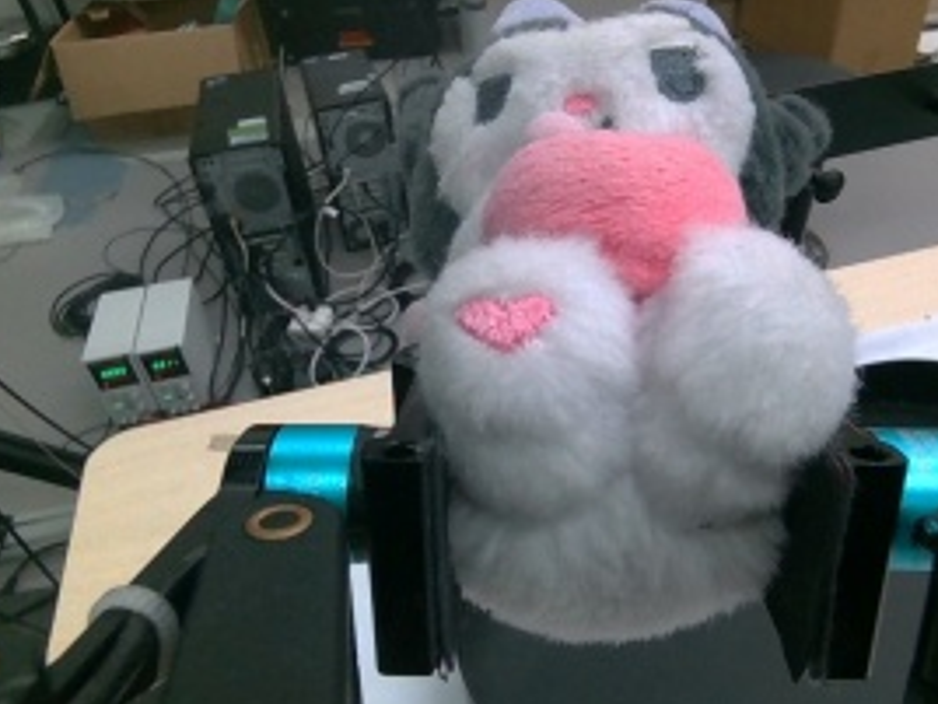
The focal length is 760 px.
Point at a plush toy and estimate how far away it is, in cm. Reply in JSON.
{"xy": [635, 369], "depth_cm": 7.7}
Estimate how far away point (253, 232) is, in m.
1.452
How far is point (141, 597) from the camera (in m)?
0.066
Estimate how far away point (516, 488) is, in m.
0.078
